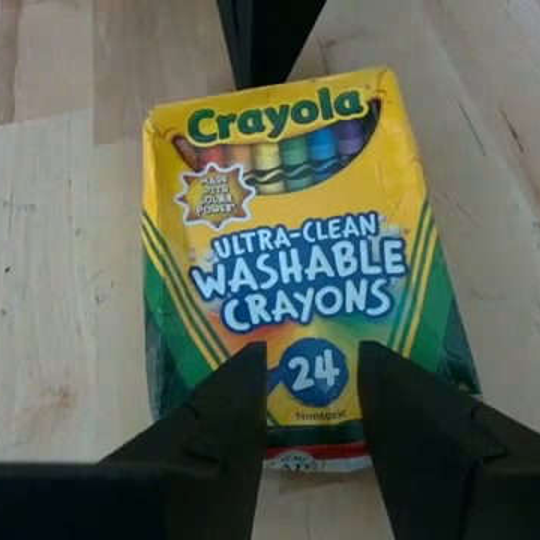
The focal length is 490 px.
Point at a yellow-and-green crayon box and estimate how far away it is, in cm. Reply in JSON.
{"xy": [294, 263], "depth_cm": 12.2}
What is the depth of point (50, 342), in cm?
13.8
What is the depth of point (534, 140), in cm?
16.0
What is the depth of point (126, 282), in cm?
14.6
